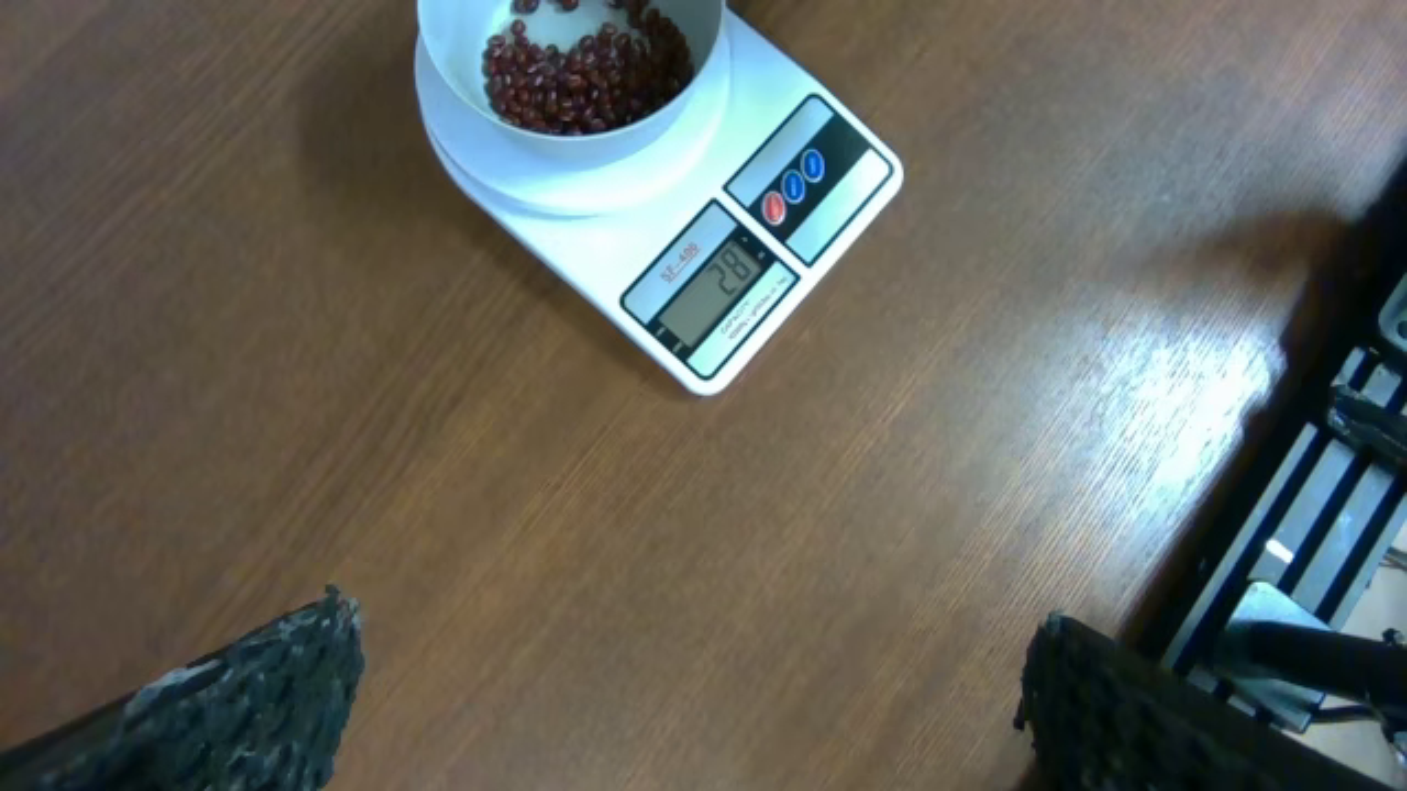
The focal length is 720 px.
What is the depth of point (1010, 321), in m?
0.354
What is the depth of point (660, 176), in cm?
32.2
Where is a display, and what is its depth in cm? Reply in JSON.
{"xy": [726, 277], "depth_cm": 33.1}
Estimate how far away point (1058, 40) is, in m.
0.380
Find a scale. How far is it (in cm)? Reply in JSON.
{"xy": [695, 231], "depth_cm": 33.1}
